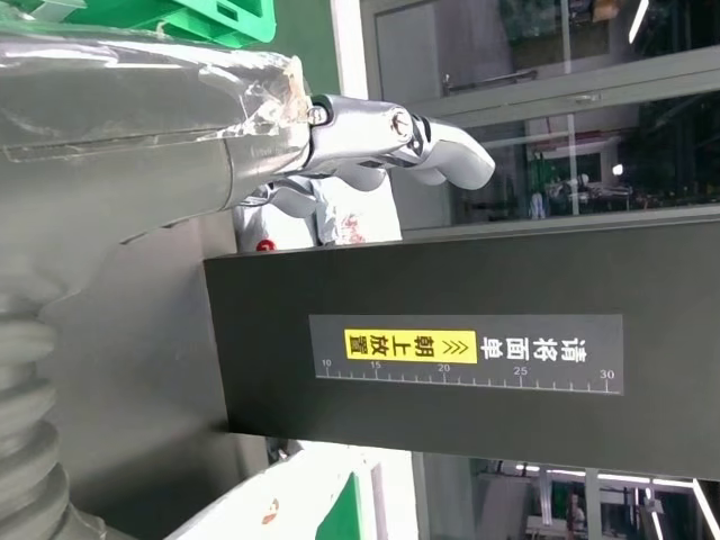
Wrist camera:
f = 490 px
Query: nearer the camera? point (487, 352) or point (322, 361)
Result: point (487, 352)
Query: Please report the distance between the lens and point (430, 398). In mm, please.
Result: 331 millimetres
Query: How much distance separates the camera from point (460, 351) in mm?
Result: 316 millimetres
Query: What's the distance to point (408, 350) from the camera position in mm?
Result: 331 millimetres
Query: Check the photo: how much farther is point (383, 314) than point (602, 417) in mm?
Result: 46 millimetres
